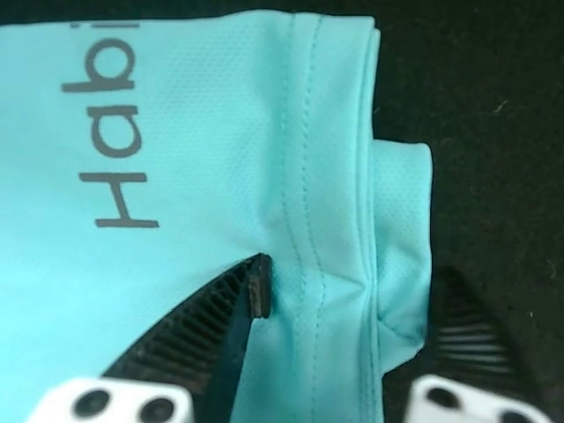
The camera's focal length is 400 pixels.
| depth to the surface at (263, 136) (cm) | 11.8 |
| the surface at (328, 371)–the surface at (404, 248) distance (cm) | 4.3 |
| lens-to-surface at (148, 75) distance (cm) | 11.9 |
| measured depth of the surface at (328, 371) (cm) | 12.0 |
